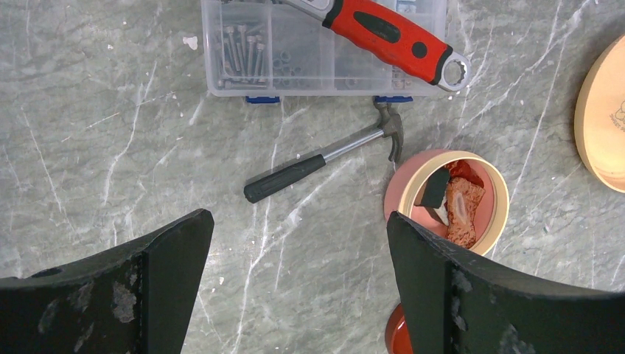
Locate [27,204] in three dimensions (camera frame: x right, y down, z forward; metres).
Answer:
(-0.239, 0.022, 0.265)

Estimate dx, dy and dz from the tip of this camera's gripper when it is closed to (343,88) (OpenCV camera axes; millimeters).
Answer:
(32, -93, 116)

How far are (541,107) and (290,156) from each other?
297mm

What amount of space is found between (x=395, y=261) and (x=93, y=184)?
0.266 metres

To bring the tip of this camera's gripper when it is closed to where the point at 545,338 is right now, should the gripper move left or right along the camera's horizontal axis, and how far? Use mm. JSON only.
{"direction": "right", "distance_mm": 46}

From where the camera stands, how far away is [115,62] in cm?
26.0

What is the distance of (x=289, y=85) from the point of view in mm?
255

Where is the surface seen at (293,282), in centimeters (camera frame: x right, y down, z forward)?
(-1.9, 10.9, 33.4)

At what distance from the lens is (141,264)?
0.088 m

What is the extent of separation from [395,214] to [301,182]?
0.602 ft

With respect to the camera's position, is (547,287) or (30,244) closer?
(547,287)

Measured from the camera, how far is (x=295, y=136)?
305mm

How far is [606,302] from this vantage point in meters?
0.042

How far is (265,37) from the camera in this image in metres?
0.244

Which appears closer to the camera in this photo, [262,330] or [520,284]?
[520,284]

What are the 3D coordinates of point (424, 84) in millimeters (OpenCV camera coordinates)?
(98, -82, 276)

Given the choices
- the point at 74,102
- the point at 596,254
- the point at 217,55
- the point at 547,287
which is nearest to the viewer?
the point at 547,287

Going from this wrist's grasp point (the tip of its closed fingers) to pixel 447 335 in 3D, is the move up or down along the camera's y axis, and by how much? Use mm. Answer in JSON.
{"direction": "down", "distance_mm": 25}

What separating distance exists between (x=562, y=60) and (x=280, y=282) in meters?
0.400

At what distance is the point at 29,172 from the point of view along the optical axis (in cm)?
26.1

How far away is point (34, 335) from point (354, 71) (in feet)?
0.828

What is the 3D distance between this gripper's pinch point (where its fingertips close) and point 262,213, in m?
0.169

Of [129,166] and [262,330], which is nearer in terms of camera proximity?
[129,166]

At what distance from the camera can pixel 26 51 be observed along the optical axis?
0.246 m

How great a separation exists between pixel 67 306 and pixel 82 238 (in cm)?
27.0

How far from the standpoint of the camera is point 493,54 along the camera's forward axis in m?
0.337

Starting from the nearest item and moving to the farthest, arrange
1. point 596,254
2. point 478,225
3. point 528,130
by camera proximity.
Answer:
1. point 478,225
2. point 528,130
3. point 596,254
